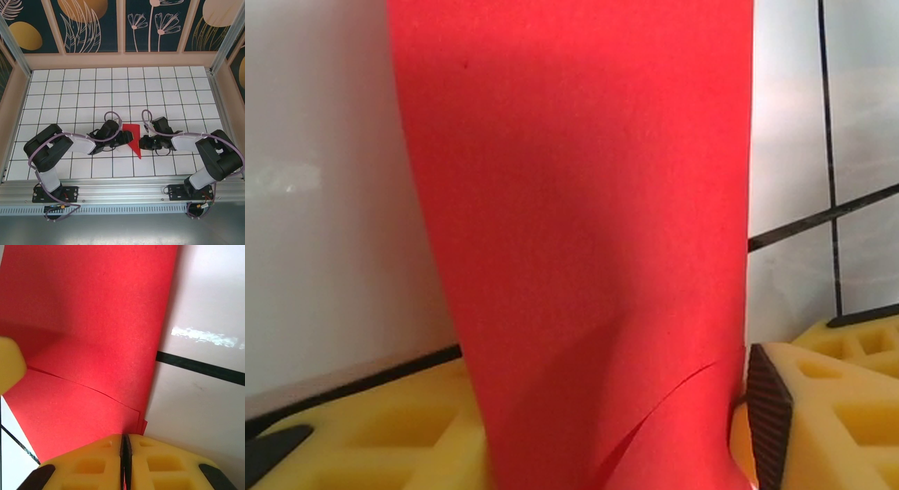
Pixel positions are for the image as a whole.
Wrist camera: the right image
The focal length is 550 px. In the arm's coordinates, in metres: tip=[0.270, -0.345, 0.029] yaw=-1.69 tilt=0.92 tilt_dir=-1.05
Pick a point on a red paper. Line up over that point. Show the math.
Red paper: pixel (587, 178)
Where the gripper would land: (616, 357)
Error right in the image ≈ -0.008 m
Error up in the image ≈ 0.032 m
Image right, in the arm's axes = (cos(yaw), sin(yaw)) = (cos(-1.69), sin(-1.69)) = (-0.119, -0.993)
Image up, in the arm's axes = (-sin(yaw), cos(yaw)) = (0.993, -0.119)
Move = error right × image right + error up × image up = -0.008 × (-0.119, -0.993) + 0.032 × (0.993, -0.119) = (0.033, 0.004) m
Goal = tip + move = (0.270, -0.345) + (0.033, 0.004) = (0.303, -0.341) m
Length of the move = √(0.033² + 0.004²) = 0.033 m
Lined up before moving (within 0.02 m)? 0.033 ≥ 0.02, so no
